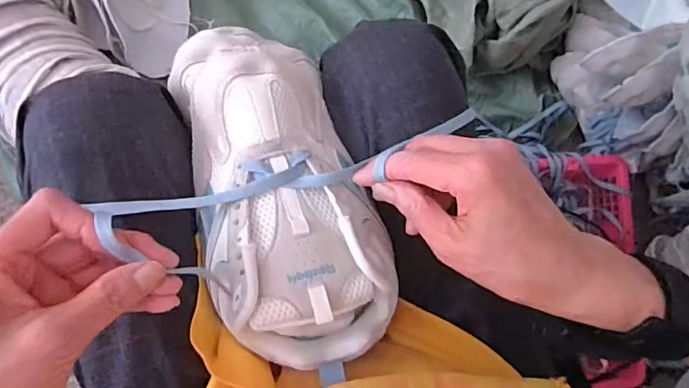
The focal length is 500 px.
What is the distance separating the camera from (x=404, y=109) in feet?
1.157

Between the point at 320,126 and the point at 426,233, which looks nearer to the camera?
the point at 426,233

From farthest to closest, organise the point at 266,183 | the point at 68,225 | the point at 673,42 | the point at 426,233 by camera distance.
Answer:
the point at 673,42 > the point at 266,183 > the point at 426,233 > the point at 68,225

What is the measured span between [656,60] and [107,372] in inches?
28.48

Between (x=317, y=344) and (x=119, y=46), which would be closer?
(x=317, y=344)

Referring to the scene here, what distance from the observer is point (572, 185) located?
2.712 feet

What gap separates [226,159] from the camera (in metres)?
0.346

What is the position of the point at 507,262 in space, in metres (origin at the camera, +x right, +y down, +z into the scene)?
(0.089, 0.037, 0.270)

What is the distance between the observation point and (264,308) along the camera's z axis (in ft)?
0.997

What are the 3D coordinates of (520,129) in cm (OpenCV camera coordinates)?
(30.1, -11.1, 85.2)

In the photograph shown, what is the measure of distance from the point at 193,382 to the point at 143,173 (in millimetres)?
146

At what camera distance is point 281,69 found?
1.157 ft

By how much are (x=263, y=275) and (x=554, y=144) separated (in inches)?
29.97

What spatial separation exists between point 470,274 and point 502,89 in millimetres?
667

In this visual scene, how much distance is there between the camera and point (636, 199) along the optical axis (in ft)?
3.180

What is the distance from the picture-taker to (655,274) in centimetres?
28.3

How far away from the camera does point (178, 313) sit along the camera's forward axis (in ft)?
1.090

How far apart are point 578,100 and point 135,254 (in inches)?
30.47

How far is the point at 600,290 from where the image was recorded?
269 millimetres

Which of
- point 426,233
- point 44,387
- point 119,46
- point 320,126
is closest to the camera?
point 44,387

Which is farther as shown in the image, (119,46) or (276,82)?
(119,46)

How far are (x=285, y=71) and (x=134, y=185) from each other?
12.9cm

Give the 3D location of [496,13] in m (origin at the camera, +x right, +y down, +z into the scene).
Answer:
(0.230, -0.273, 0.752)
